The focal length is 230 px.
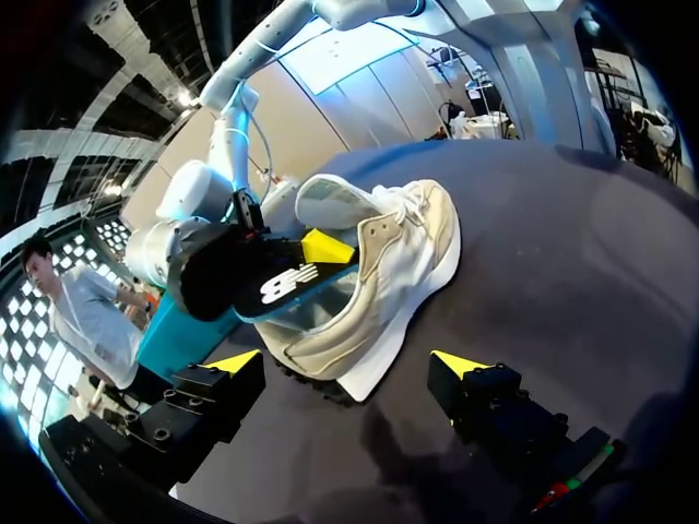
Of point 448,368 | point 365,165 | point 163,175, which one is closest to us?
point 448,368

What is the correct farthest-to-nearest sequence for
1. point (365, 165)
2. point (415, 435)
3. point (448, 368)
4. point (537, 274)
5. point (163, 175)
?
point (163, 175), point (365, 165), point (537, 274), point (415, 435), point (448, 368)

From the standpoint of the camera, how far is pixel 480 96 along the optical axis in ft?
5.367

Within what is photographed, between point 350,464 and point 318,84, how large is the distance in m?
2.245

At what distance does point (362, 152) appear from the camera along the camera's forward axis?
0.811 m

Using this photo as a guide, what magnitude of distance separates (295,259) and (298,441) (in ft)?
0.636

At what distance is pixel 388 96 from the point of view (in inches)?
78.08

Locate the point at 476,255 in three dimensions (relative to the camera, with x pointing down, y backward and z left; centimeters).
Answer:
(-1.3, -22.9, -14.4)

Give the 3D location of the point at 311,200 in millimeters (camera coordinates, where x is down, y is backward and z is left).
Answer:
(-59, -195, 31)

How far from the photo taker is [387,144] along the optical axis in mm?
2251

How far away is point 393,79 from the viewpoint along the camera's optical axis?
189.7cm

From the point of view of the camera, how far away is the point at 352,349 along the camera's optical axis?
0.176 meters

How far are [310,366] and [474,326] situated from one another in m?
0.147

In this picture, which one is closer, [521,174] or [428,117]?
[521,174]

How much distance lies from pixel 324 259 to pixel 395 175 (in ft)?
1.292

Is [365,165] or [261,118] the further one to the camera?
[261,118]

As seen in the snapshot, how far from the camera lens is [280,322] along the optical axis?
168mm

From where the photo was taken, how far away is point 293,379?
10.31 inches

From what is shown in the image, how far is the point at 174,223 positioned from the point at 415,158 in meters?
0.515

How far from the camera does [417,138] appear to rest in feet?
7.665

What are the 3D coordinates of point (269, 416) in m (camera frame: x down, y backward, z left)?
(0.188, -0.236, 0.099)

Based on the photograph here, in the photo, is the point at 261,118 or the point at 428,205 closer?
the point at 428,205

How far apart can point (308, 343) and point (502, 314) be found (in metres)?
0.169
